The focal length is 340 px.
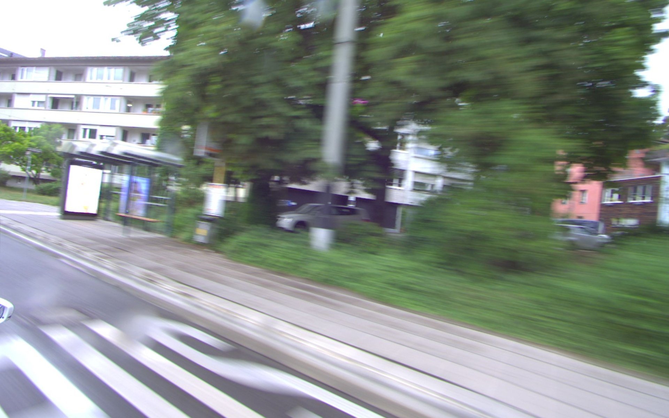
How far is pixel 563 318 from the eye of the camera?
5053 mm

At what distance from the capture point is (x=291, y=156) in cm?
860

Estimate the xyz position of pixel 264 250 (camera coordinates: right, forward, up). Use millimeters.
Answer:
(-1753, 8482, -765)

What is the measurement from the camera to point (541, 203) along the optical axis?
618cm

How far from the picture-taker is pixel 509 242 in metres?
6.22

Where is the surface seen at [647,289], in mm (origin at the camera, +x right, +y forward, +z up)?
(4082, 4505, -897)

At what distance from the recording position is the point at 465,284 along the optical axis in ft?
20.8

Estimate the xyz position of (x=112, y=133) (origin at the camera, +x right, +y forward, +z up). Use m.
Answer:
(-21.04, 32.33, 7.70)

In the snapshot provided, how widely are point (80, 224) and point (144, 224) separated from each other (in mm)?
1901

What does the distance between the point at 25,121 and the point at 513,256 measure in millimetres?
46841

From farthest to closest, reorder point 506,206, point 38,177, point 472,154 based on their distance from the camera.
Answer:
point 38,177 > point 472,154 > point 506,206

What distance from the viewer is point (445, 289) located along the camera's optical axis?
608cm

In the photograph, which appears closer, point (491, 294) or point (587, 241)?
point (491, 294)

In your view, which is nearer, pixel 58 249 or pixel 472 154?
pixel 472 154

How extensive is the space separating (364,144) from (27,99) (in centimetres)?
4166

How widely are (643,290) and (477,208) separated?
271cm

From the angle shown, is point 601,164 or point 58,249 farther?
point 601,164

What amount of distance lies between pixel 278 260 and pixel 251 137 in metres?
3.54

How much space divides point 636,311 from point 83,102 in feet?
138

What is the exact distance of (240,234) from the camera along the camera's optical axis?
10.4 meters

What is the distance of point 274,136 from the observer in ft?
31.2

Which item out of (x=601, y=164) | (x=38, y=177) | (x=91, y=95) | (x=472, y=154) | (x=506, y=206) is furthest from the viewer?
(x=91, y=95)

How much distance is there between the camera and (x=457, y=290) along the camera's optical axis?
622cm
